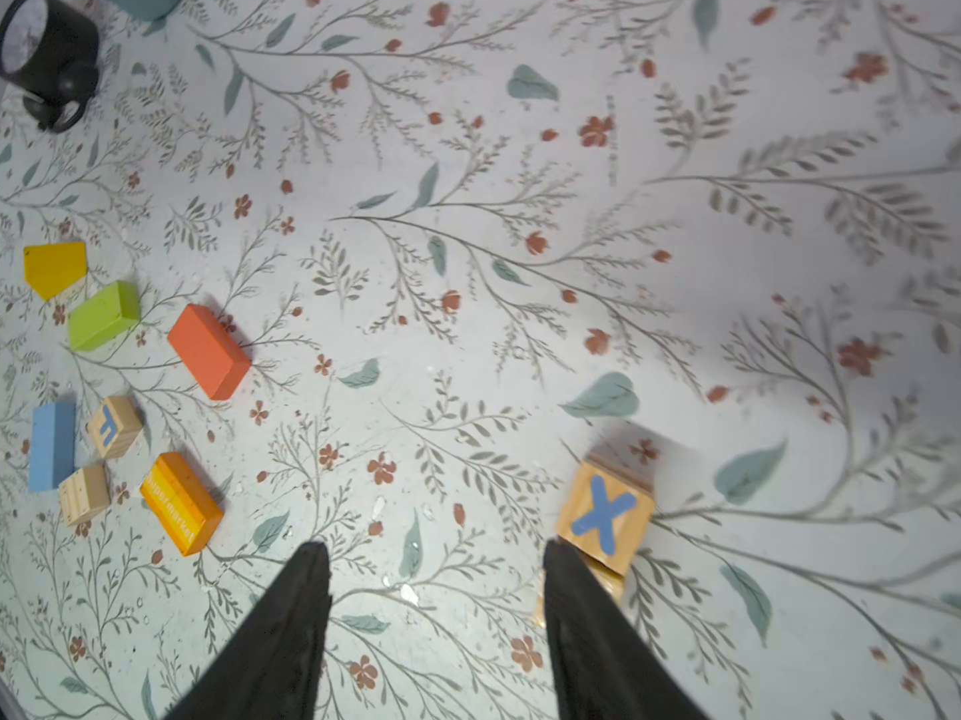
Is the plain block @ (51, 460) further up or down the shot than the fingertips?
The plain block @ (51, 460) is further up in the shot.

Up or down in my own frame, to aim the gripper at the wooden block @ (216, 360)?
Go down.

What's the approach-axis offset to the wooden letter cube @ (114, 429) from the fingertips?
About 18.6 centimetres along the axis.

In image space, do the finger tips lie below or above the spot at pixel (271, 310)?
The finger tips appear below the spot at pixel (271, 310) in the picture.

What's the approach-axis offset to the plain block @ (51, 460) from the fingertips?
About 19.4 centimetres along the axis.

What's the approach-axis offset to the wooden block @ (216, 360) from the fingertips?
About 18.3 centimetres along the axis.

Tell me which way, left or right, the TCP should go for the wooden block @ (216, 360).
My answer: left.

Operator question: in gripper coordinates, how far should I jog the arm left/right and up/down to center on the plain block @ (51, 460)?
Move 28.5 centimetres to the left and 15.4 centimetres down.

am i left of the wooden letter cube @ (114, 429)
No

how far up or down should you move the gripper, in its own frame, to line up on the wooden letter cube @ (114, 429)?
It's 12.0 centimetres down.

